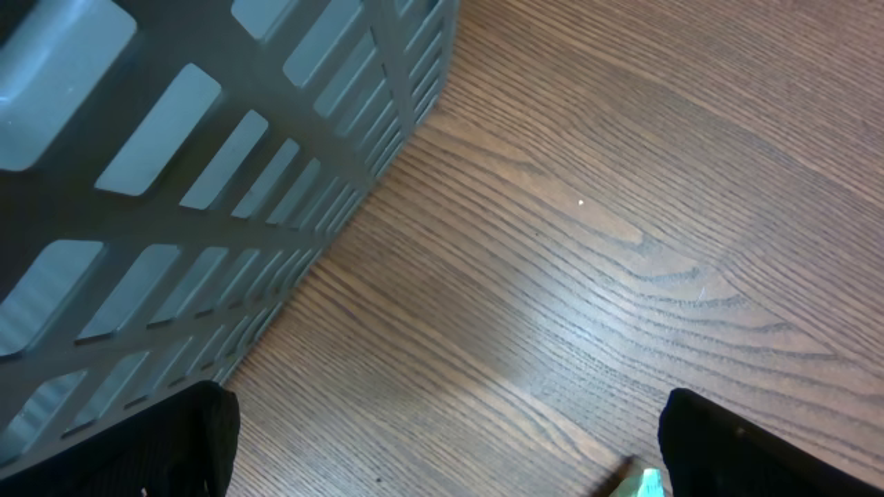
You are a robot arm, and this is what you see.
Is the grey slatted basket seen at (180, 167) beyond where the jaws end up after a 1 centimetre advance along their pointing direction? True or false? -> True
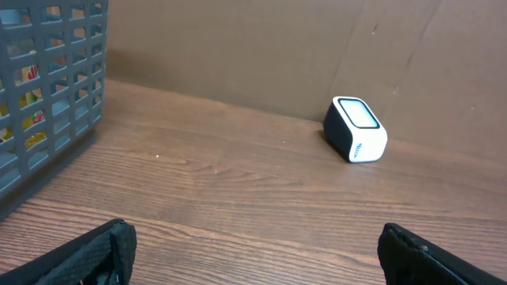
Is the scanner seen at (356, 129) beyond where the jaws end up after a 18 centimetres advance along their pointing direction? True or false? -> True
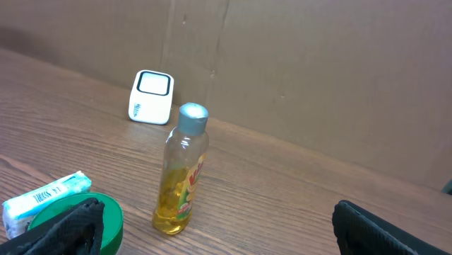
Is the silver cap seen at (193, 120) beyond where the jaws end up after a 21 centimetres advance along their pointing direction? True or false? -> False
